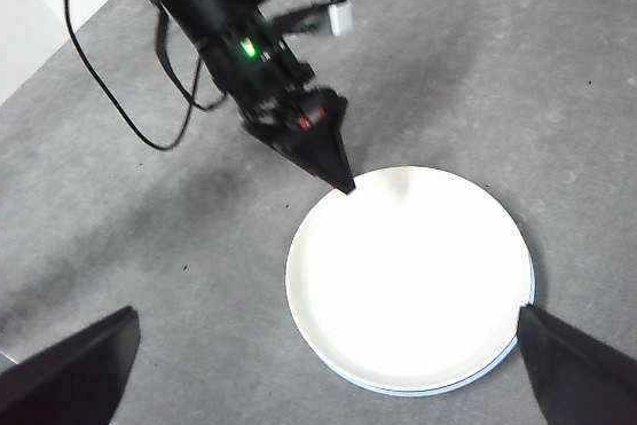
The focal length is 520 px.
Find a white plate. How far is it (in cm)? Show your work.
Pixel: (408, 268)
Edges: (303, 335), (517, 228)
Apparent size = √((517 - 303)² + (335 - 228)²) = 239 px
True size ≈ 20.1 cm
Distance from the camera = focal length · true size / apparent size = 520 · 20.1 / 239 = 43.7 cm
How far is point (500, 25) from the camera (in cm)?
62.5
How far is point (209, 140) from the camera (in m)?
0.630
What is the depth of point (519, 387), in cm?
38.8
